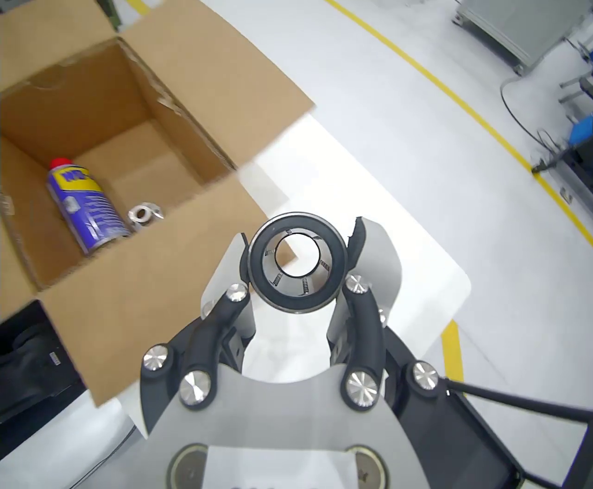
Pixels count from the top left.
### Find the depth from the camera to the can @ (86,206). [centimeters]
About 29.9 centimeters.

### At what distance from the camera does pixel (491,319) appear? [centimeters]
113.9 centimeters.

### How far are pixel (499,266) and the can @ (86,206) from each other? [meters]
Estimated: 1.834 meters.

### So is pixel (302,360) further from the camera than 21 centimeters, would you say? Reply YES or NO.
YES.

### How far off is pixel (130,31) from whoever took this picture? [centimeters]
29.3 centimeters from the camera.

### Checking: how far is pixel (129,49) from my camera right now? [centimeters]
Approximately 29.3 centimeters.

